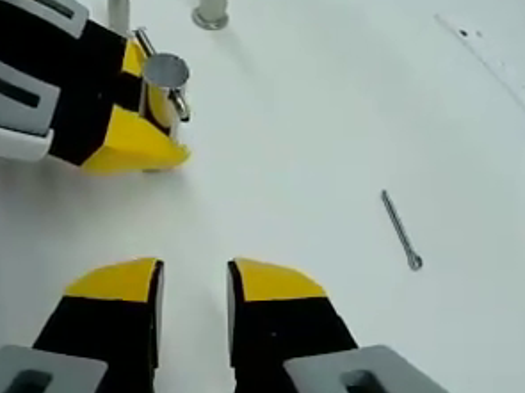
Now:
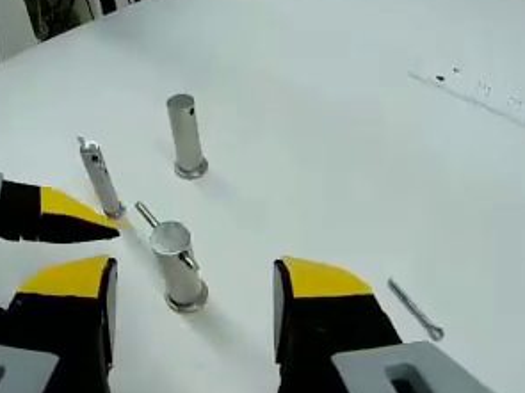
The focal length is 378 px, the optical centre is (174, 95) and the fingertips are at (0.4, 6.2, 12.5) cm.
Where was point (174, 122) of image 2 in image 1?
out of view
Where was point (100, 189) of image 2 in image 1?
[114, 2]
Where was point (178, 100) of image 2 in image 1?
out of view
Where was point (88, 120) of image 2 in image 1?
out of view
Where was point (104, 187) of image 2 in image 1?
[118, 2]
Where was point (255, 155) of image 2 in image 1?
[275, 28]
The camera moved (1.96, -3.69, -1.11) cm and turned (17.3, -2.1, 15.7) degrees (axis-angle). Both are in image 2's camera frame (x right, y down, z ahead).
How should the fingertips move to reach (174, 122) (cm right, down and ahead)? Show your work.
Same point in image 1: out of view, so can't triangulate
Depth by eye ≈ 26.5 cm
Right of the camera = (x − centre x) × depth ÷ focal length = (174 − 174) × 26.5 ÷ 378 = 0.0 cm
Down from the camera = (y − centre y) × depth ÷ focal length = (122 − 95) × 26.5 ÷ 378 = 1.9 cm
Offset = (right, down, depth) − fingertips = (0.0, 1.9, 26.5) − (0.4, 6.2, 12.5) = (-0.4, -4.3, 14.0) cm
Between the fingers? no
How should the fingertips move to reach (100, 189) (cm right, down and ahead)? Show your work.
Same point in image 1: (114, 2)
Lens distortion: too large to triangulate
Depth by eye ≈ 24.8 cm
Right of the camera ≈ -5.0 cm
Down from the camera ≈ 6.4 cm
Offset = (right, down, depth) − fingertips = (-5.0, 6.4, 24.8) − (0.4, 6.2, 12.5) = (-5.4, 0.2, 12.3) cm
Between the fingers? no
